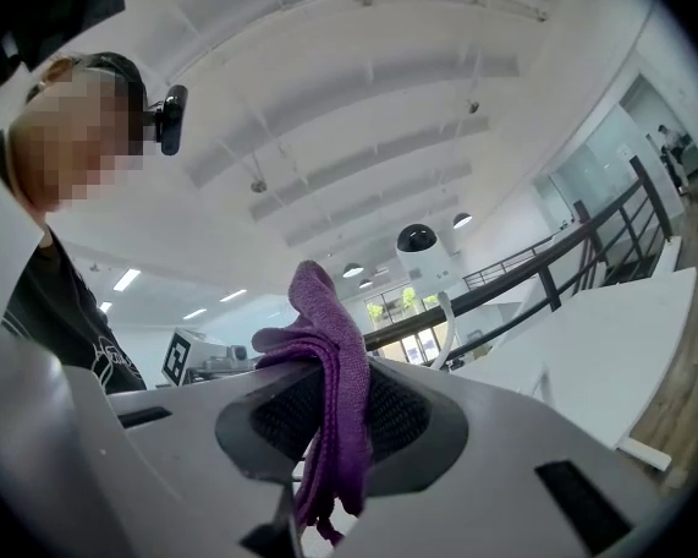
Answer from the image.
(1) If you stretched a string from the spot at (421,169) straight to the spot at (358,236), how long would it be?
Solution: I get 2.69 m.
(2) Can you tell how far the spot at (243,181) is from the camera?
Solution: About 2.63 m from the camera.
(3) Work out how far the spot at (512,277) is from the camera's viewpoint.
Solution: It's roughly 0.78 m from the lens.
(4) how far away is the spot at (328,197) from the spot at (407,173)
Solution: Roughly 2.07 m in a straight line.
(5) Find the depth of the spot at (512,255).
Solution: Around 4.48 m.
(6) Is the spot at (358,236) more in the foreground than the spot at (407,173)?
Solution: No.
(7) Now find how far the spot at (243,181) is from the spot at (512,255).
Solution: My estimate is 7.07 m.
